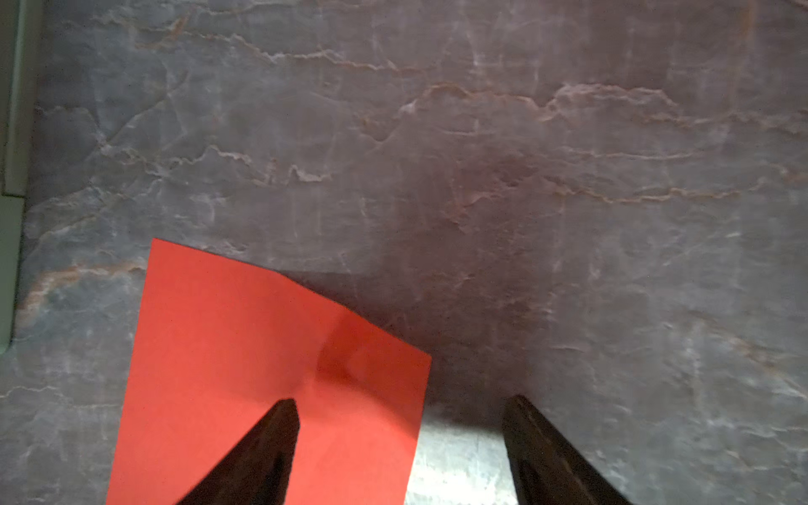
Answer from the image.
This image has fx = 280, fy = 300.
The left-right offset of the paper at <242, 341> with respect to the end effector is 2.4 in left.
